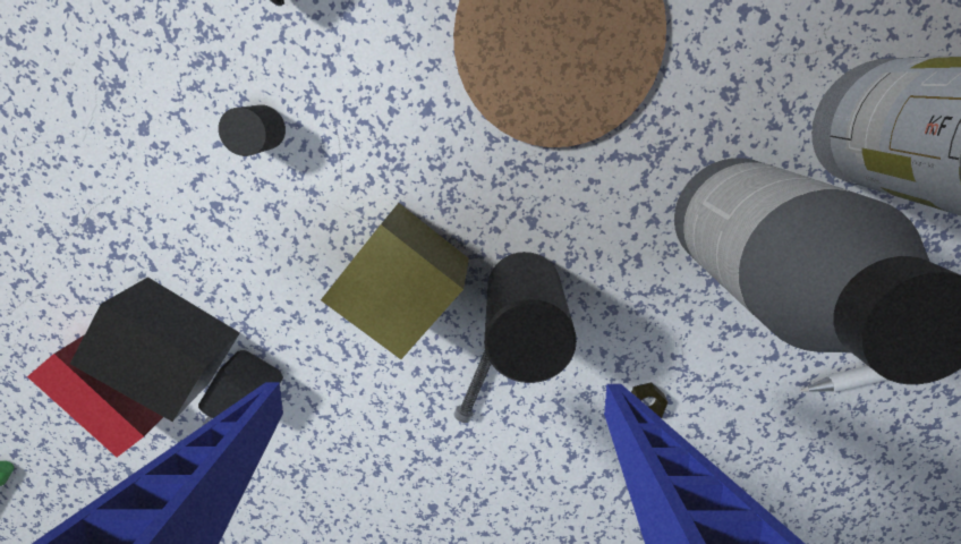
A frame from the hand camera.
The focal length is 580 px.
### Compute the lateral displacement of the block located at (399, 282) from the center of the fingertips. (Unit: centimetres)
2.2 centimetres left

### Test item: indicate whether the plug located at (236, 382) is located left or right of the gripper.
left

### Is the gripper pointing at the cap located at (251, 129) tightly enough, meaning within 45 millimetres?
no

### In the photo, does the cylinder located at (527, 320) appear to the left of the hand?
no

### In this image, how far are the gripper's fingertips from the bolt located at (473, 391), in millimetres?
120 millimetres

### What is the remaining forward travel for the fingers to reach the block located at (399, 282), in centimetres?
7.0 centimetres

